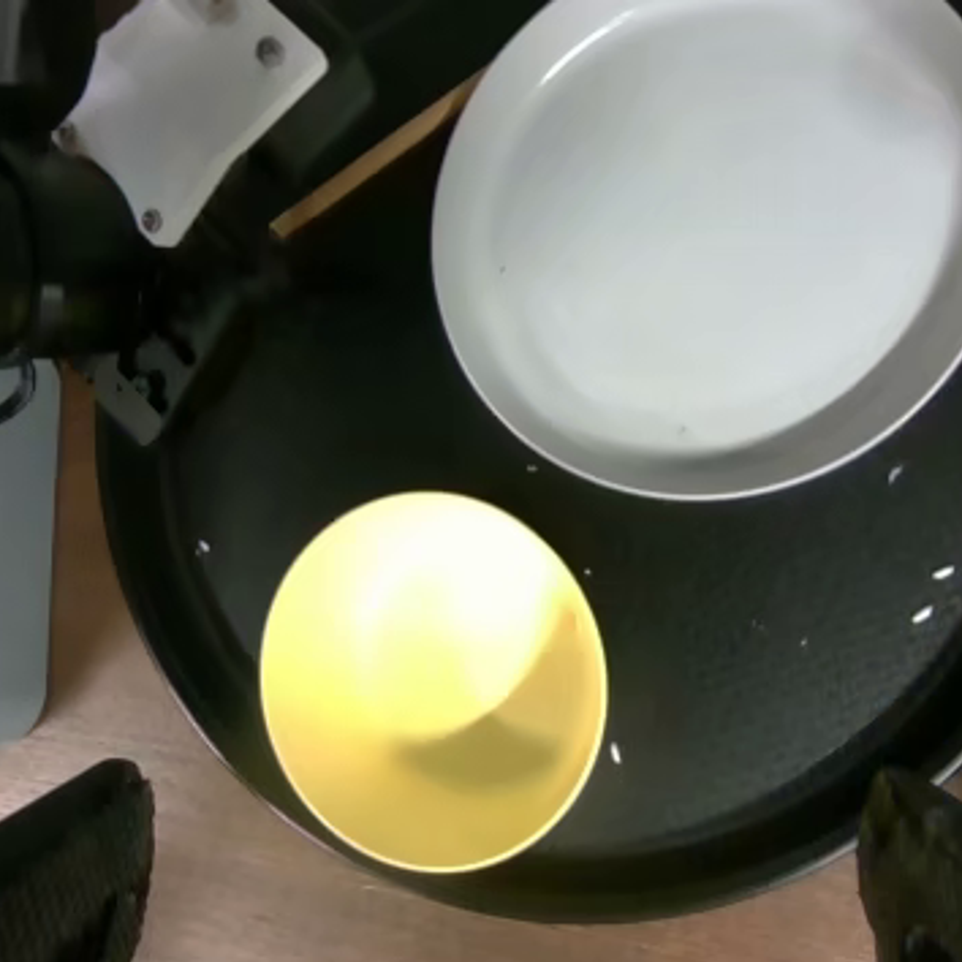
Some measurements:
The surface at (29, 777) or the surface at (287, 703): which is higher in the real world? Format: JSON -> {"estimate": "surface at (287, 703)"}
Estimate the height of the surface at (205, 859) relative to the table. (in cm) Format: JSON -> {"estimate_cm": 0.0}
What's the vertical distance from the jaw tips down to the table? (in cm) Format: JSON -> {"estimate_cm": 21.9}
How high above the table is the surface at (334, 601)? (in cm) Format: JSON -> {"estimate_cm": 2.8}
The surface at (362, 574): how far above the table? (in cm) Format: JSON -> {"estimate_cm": 2.6}
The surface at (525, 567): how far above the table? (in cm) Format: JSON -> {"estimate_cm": 1.8}
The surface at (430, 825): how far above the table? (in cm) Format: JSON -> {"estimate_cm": 3.4}
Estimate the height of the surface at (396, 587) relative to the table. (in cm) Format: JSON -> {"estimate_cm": 1.9}
